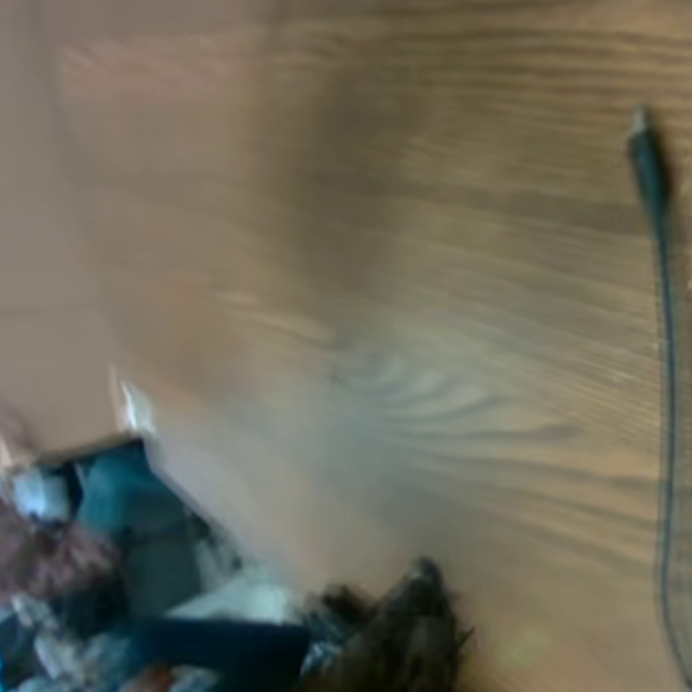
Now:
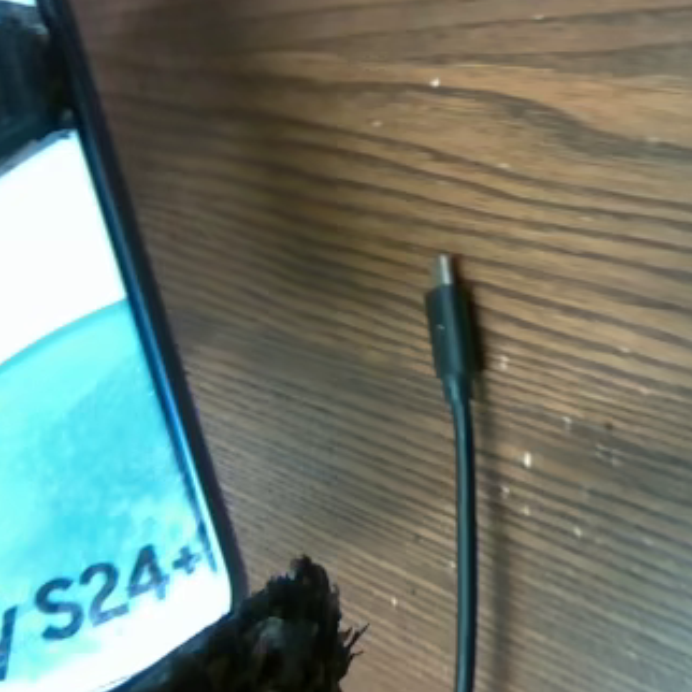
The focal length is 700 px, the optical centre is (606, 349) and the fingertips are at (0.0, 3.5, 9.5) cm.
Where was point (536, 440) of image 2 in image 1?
out of view
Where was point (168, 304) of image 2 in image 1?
[419, 176]
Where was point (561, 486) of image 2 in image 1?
out of view
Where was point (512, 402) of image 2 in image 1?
out of view
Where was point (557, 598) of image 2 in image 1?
out of view
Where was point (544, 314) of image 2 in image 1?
out of view
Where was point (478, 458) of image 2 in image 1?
[670, 262]
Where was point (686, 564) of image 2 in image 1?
out of view
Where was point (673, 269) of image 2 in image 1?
out of view
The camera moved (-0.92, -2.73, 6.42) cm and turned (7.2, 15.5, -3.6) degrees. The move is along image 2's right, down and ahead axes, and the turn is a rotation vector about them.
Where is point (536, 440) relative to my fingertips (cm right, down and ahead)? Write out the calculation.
Match in image 1: out of view, so can't triangulate
Depth by eye: about 15.9 cm
Right of the camera = (x - centre x) * depth / focal length = (536 - 606) * 15.9 / 700 = -1.6 cm
Down from the camera = (y - centre y) * depth / focal length = (440 - 349) * 15.9 / 700 = 2.1 cm
Offset = (right, down, depth) - fingertips = (-1.6, 2.1, 15.9) - (0.0, 3.5, 9.5) = (-1.6, -1.4, 6.4) cm
Between the fingers? no
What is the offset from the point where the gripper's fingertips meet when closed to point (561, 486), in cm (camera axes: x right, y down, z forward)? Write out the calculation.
Match in image 1: out of view, so can't triangulate
Depth by eye: about 15.7 cm
Right of the camera = (x - centre x) * depth / focal length = (561 - 606) * 15.7 / 700 = -1.0 cm
Down from the camera = (y - centre y) * depth / focal length = (486 - 349) * 15.7 / 700 = 3.1 cm
Offset = (right, down, depth) - fingertips = (-1.0, 3.1, 15.7) - (0.0, 3.5, 9.5) = (-1.0, -0.4, 6.2) cm
Between the fingers? no
